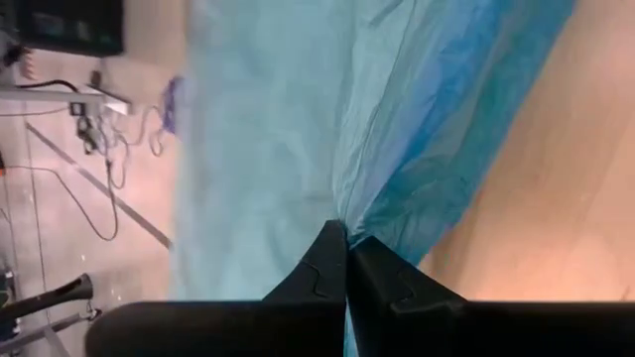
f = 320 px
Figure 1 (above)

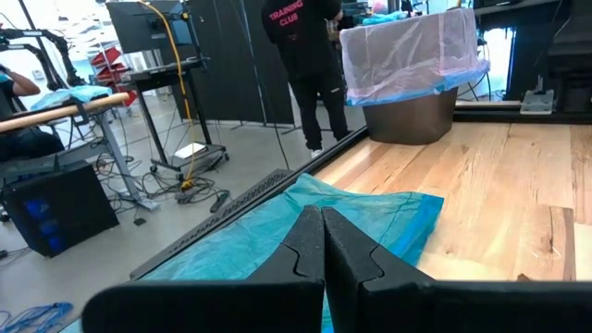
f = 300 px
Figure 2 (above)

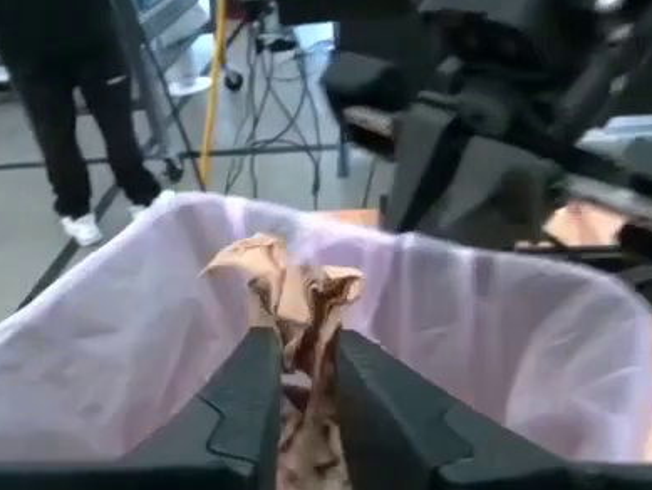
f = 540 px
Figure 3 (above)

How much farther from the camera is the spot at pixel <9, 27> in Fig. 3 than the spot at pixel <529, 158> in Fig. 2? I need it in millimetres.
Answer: 1188
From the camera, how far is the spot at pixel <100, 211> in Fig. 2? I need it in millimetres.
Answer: 2128
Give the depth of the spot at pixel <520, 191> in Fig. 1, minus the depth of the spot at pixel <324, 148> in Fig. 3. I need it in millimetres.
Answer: -2419
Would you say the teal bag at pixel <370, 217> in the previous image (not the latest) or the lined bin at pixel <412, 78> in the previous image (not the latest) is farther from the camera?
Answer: lined bin
